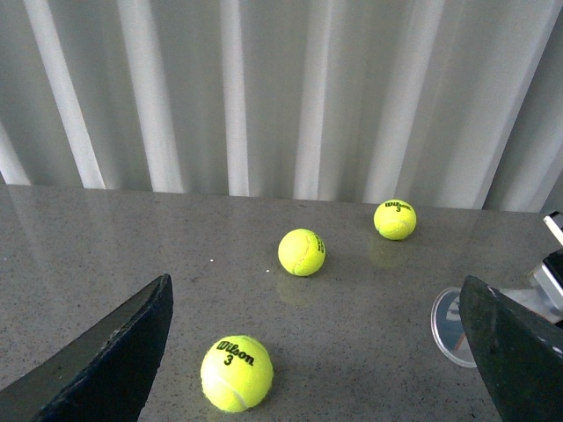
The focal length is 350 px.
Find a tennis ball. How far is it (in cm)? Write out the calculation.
Pixel: (237, 369)
Edge pixels: (201, 373), (273, 373)
Apparent size = 273 - 201 = 72 px
True size ~ 6.7 cm
Distance = focal length * true size / apparent size = 350 * 6.7 / 72 = 32.6 cm
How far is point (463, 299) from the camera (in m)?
0.10
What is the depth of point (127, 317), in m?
0.08
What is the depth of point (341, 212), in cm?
68.2
